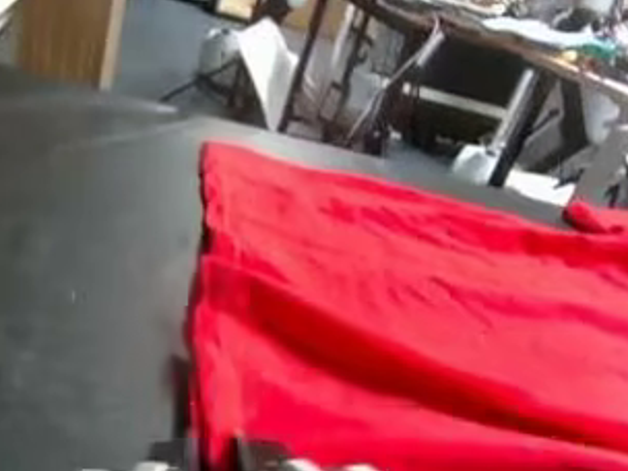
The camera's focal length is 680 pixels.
Prompt: Of the point at <110, 308> and the point at <271, 13>, which one is farther from the camera?
Response: the point at <271, 13>

Prompt: camera distance: the point at <164, 60> less than the point at <333, 319>?
Response: no

Prompt: Next, the distance between the point at <273, 116> and the point at <110, 308>. (in m)
Response: about 2.96 m

Prompt: What depth would a depth sensor at the camera report for the point at <515, 98> (m)?
Response: about 4.00 m

Prompt: What's the camera depth reading for the point at <273, 116> (m)?
Response: about 3.18 m

